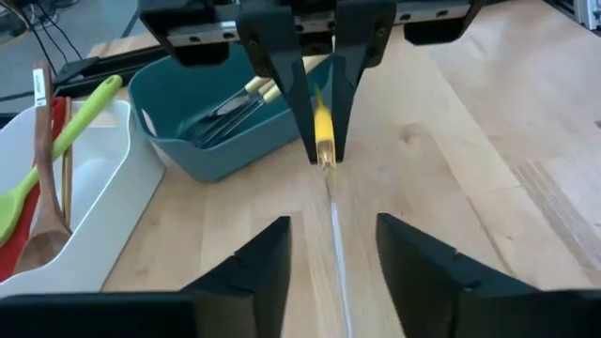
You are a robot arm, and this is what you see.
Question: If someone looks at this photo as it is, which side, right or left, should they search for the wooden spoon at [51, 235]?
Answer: left

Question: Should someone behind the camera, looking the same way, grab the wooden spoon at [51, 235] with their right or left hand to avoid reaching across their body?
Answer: left

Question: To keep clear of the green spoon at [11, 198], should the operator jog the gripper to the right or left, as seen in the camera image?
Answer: right

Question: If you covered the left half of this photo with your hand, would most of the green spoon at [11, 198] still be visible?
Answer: no

